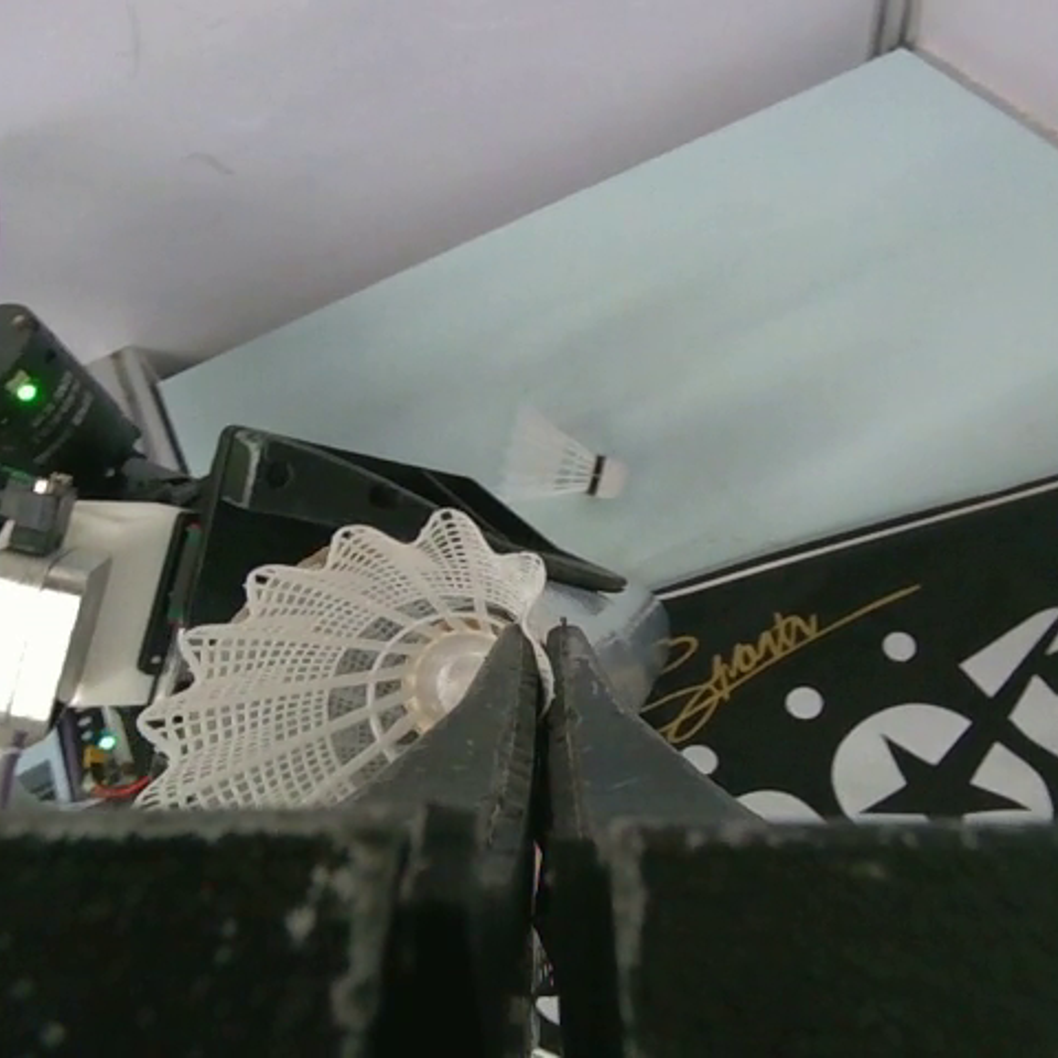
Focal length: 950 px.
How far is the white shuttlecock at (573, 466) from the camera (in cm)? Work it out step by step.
Actual size ≈ 7.8 cm
Endpoints: (507, 450), (625, 480)
Apparent size = √((625 − 507)² + (480 − 450)²) = 122 px
Depth = focal length × actual size / apparent size = 950 × 7.8 / 122 = 60.7 cm
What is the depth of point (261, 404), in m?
0.705
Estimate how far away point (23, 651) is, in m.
0.227
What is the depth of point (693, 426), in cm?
63.6
